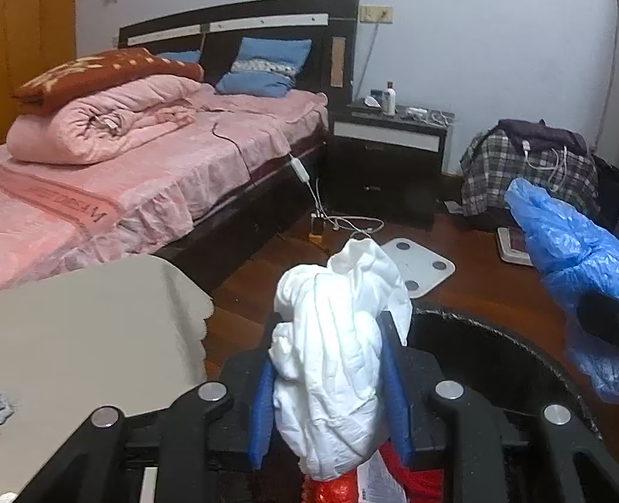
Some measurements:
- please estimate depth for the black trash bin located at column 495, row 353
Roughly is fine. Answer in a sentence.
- The distance from the camera to the black trash bin located at column 495, row 353 is 14 in.
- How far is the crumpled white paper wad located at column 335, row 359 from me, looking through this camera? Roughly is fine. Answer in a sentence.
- Relative to the camera, the crumpled white paper wad located at column 335, row 359 sits at a depth of 4 in.
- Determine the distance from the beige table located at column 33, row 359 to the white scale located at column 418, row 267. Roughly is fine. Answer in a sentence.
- Going straight from the beige table located at column 33, row 359 to the white scale located at column 418, row 267 covers 48 in.
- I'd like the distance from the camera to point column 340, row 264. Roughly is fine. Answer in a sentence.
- In camera coordinates, point column 340, row 264 has a depth of 5 in.
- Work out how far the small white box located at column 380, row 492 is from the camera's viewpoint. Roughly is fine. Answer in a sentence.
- The distance from the camera to the small white box located at column 380, row 492 is 12 in.
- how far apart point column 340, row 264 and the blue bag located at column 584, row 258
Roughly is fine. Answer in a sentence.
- The distance from point column 340, row 264 to the blue bag located at column 584, row 258 is 4 in.
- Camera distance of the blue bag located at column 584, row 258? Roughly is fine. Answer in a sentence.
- From the lens, the blue bag located at column 584, row 258 is about 5 in away.
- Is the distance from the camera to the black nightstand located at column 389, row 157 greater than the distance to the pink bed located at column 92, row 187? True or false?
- true
